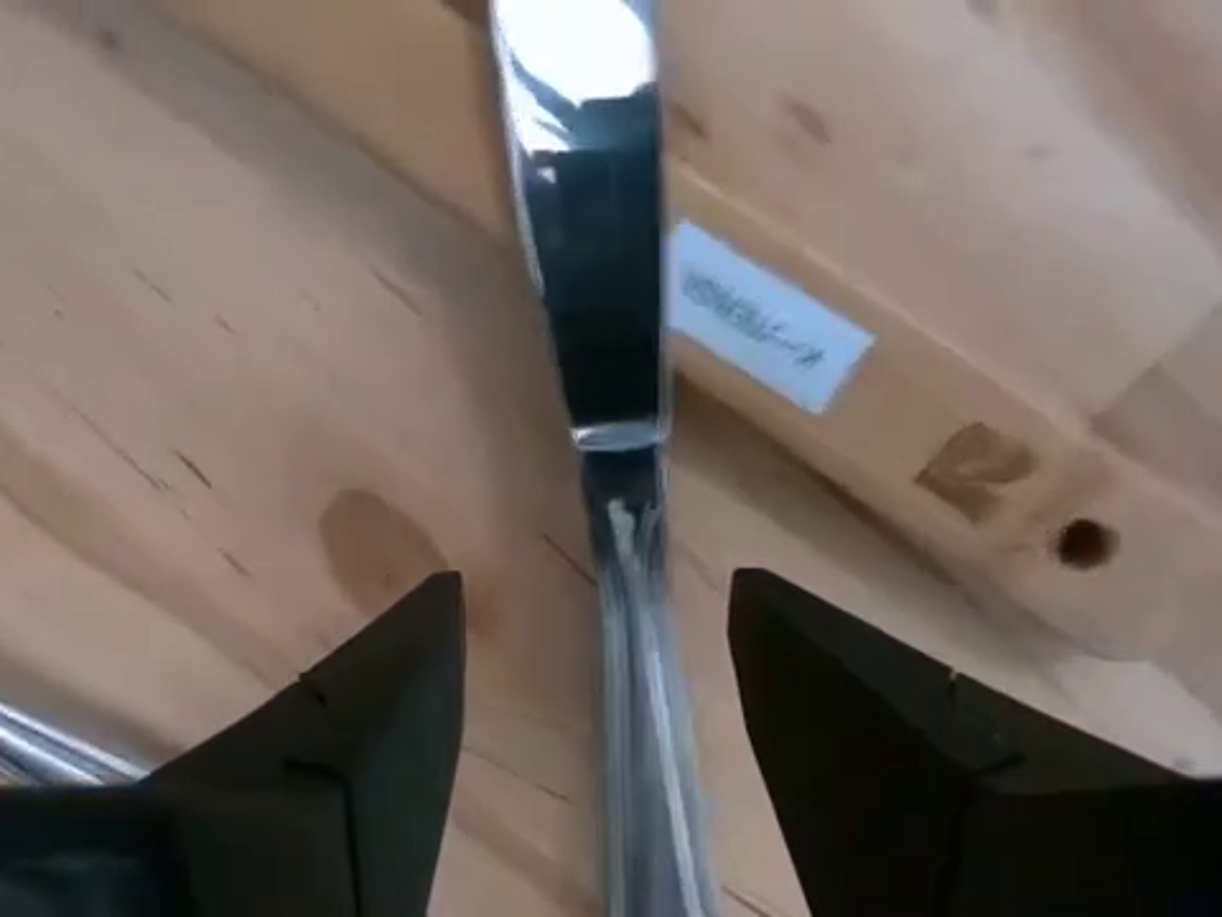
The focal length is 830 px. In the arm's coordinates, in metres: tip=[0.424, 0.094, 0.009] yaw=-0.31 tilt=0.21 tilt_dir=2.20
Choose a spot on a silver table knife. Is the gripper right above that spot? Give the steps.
Silver table knife: at (594, 380)
Spot straight below the gripper: (615, 572)
Gap right in the image ≈ -0.003 m
Gap up in the image ≈ 0.028 m
Image right, in the arm's axes = (cos(yaw), sin(yaw)) = (cos(-0.31), sin(-0.31)) = (0.952, -0.305)
Image up, in the arm's axes = (-sin(yaw), cos(yaw)) = (0.305, 0.952)
Move = gap right × image right + gap up × image up = -0.003 × (0.952, -0.305) + 0.028 × (0.305, 0.952) = (0.006, 0.028) m
New position = tip + move = (0.424, 0.094) + (0.006, 0.028) = (0.430, 0.122) m
Distance to move = √(0.006² + 0.028²) = 0.029 m
Lined up (within 0.02 m)? 0.029 ≥ 0.02, so no
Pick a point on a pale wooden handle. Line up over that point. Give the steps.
Pale wooden handle: at (899, 380)
Spot straight below the gripper: (615, 572)
Gap right in the image ≈ 0.036 m
Gap up in the image ≈ 0.028 m
Image right, in the arm's axes = (cos(yaw), sin(yaw)) = (cos(-0.31), sin(-0.31)) = (0.952, -0.305)
Image up, in the arm's axes = (-sin(yaw), cos(yaw)) = (0.305, 0.952)
Move = gap right × image right + gap up × image up = 0.036 × (0.952, -0.305) + 0.028 × (0.305, 0.952) = (0.043, 0.016) m
New position = tip + move = (0.424, 0.094) + (0.043, 0.016) = (0.467, 0.110) m
Distance to move = √(0.043² + 0.016²) = 0.046 m
Lined up before the move (within 0.02 m)? 0.046 ≥ 0.02, so no
